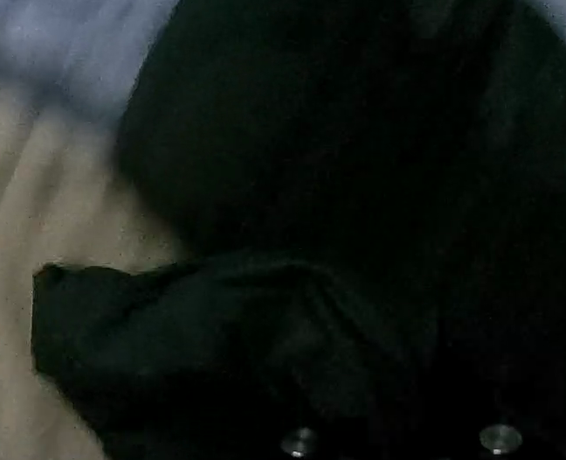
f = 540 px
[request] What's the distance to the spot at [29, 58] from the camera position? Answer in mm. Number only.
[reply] 253
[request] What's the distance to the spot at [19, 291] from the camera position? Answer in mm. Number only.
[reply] 235
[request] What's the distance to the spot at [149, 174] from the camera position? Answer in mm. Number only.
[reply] 266
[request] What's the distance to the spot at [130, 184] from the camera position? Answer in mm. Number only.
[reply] 275
